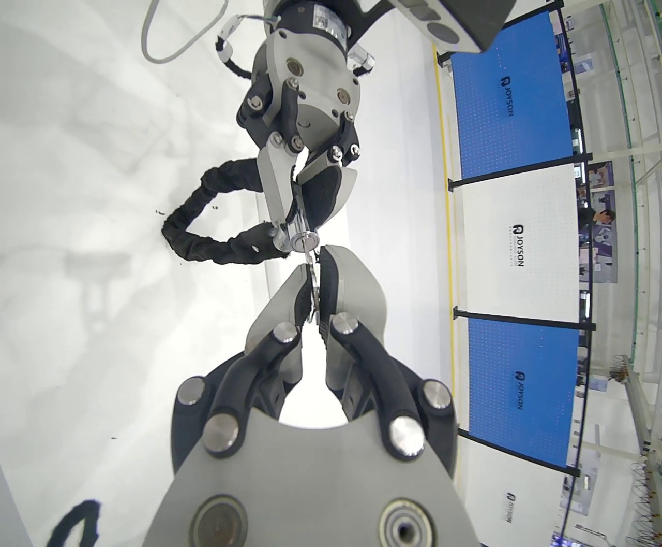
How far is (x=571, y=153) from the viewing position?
1.903 meters

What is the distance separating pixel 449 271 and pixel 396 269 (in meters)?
1.129

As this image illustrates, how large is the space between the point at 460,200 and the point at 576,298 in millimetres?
1418

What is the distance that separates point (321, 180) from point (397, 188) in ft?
6.101

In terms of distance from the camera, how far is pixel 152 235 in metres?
0.349

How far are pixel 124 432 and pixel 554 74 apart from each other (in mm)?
3326

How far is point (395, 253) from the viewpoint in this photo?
1862 mm

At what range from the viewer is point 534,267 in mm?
2272

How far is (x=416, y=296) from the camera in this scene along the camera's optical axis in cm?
210.8

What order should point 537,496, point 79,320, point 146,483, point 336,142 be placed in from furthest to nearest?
point 537,496, point 146,483, point 79,320, point 336,142

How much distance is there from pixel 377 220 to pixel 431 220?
889mm

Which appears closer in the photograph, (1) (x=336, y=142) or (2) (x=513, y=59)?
(1) (x=336, y=142)

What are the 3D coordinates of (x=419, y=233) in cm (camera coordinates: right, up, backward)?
(84.0, 24.1, -212.2)

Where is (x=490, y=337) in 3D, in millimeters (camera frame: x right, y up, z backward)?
(1825, -827, -2587)

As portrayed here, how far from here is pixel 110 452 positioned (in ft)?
1.001

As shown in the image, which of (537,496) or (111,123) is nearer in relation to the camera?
(111,123)

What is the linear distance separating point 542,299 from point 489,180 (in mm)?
1283

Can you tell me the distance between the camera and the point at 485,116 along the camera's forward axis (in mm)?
2307

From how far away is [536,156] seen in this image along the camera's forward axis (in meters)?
2.089

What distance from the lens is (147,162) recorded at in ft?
1.123

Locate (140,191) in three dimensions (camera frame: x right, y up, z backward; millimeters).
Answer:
(-256, 98, -338)

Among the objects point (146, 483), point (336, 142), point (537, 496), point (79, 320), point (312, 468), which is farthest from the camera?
point (537, 496)

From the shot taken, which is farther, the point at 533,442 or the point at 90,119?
the point at 533,442
